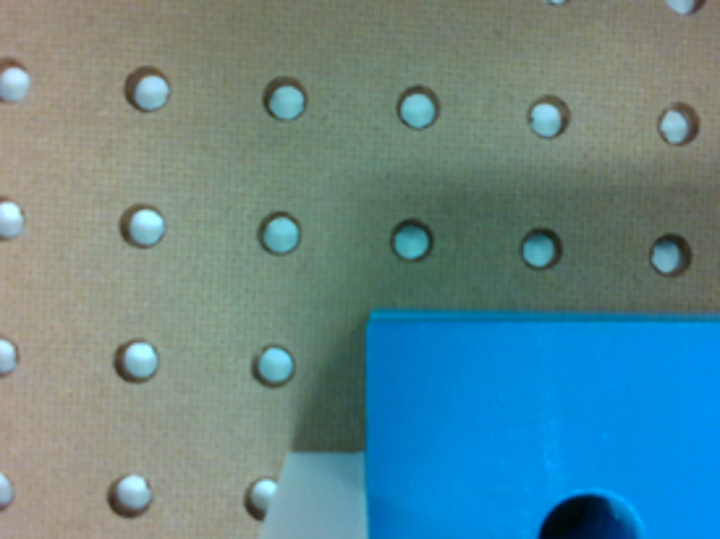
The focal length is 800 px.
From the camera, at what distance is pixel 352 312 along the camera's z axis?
151 mm

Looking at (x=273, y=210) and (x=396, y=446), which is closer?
(x=396, y=446)

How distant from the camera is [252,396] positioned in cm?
15.1

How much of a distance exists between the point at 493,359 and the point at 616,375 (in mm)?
19

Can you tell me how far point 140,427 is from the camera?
15.0cm

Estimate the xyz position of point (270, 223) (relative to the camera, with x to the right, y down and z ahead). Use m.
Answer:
(-0.017, -0.009, 0.152)

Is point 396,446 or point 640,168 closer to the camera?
point 396,446

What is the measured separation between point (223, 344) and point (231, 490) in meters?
0.027

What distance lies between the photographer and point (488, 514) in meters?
0.119

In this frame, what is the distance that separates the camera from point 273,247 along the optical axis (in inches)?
6.03

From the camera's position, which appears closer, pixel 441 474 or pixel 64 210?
pixel 441 474

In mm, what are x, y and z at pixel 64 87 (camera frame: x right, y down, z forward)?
(-54, -33, 149)

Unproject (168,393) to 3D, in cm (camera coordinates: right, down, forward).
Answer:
(-3.5, 2.3, 15.0)

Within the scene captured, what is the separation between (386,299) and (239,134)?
1.62 inches

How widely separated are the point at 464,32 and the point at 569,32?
0.020 meters

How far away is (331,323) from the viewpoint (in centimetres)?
15.1

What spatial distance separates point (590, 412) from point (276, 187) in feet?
0.227

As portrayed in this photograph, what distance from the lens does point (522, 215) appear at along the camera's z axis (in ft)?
0.500

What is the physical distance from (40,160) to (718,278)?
129 mm

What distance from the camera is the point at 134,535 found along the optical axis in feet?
0.494

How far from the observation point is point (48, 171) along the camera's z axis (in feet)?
0.488
